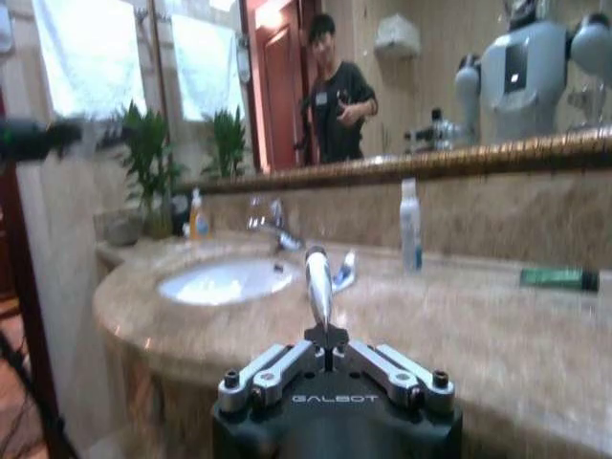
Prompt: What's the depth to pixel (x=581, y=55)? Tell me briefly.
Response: Measured from the camera, pixel (x=581, y=55) is 1.12 metres away.

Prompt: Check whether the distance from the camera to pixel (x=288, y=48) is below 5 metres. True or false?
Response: True

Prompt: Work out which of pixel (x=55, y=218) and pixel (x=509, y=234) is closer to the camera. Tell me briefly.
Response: The nearer to the camera, of pixel (x=55, y=218) and pixel (x=509, y=234), is pixel (x=509, y=234).

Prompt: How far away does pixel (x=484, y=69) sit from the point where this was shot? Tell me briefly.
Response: In this image, the depth of pixel (x=484, y=69) is roughly 1.32 metres.

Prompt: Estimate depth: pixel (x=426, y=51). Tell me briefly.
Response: Measured from the camera, pixel (x=426, y=51) is 2.45 metres away.

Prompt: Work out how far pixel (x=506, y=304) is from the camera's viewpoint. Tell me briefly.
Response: Pixel (x=506, y=304) is at a depth of 0.47 metres.

